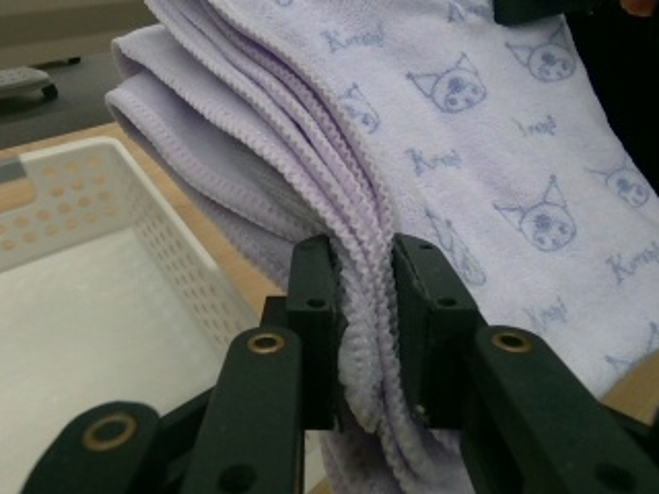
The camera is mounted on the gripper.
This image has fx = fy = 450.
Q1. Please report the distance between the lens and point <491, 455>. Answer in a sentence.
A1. From the viewpoint of this photo, point <491, 455> is 0.069 m away.

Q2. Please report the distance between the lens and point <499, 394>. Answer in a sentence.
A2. From the viewpoint of this photo, point <499, 394> is 0.063 m away.

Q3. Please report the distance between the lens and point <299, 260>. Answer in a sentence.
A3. From the viewpoint of this photo, point <299, 260> is 0.090 m away.

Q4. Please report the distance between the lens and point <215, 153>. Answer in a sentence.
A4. From the viewpoint of this photo, point <215, 153> is 0.101 m away.

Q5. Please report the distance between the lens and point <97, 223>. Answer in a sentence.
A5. From the viewpoint of this photo, point <97, 223> is 0.357 m away.

